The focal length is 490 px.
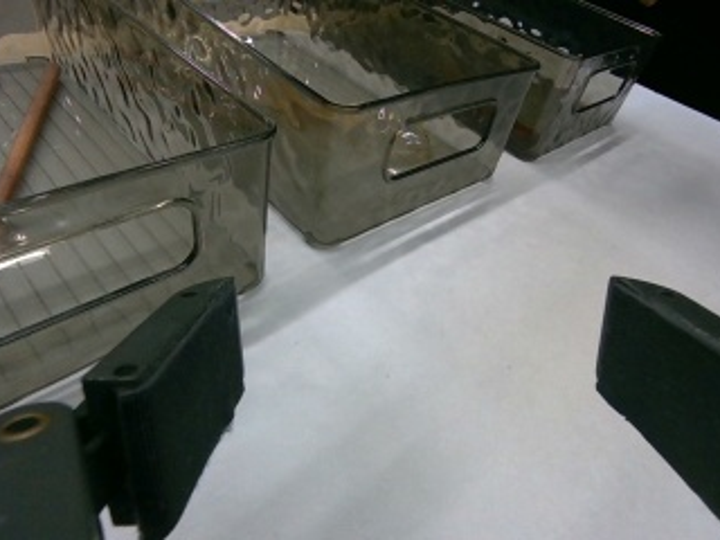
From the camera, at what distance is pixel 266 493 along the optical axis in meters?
0.16

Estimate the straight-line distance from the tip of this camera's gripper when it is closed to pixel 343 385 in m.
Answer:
0.09

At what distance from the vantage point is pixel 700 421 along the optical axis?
0.07 metres

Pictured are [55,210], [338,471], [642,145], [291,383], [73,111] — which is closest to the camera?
[55,210]

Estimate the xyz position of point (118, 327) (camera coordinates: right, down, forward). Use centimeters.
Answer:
(-8.4, 2.0, 17.4)

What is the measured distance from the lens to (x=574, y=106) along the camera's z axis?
1.108 feet

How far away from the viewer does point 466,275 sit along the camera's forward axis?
0.25 metres

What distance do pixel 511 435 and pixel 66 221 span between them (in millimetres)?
165

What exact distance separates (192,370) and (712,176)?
450mm

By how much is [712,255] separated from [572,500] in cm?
22.0

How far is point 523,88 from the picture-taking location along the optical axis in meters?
0.27

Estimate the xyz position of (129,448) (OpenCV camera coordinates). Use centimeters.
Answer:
(-3.0, 2.3, 6.5)

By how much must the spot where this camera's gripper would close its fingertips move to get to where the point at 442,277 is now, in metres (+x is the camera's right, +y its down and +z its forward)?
(0.026, -0.004, 0.130)

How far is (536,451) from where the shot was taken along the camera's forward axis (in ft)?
0.60

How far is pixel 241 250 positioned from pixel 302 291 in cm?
3.7

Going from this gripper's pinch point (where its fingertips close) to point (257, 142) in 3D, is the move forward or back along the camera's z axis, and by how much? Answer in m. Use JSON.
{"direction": "forward", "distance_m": 0.053}

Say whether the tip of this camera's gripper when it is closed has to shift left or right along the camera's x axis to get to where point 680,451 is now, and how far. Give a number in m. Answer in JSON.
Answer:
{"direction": "right", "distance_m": 0.039}

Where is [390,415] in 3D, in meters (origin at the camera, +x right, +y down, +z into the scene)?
(0.012, 0.055, 0.184)

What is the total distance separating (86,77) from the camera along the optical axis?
0.30 metres

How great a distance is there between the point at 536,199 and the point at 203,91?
0.21 meters

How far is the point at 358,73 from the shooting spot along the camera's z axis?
386mm

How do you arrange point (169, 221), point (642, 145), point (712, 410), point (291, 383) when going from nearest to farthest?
point (712, 410), point (291, 383), point (169, 221), point (642, 145)

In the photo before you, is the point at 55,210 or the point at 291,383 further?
the point at 291,383

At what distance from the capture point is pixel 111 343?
17.6 centimetres

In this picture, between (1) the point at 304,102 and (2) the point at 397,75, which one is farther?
(2) the point at 397,75

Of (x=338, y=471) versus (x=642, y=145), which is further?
(x=642, y=145)

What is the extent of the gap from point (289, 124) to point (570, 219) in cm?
18.8
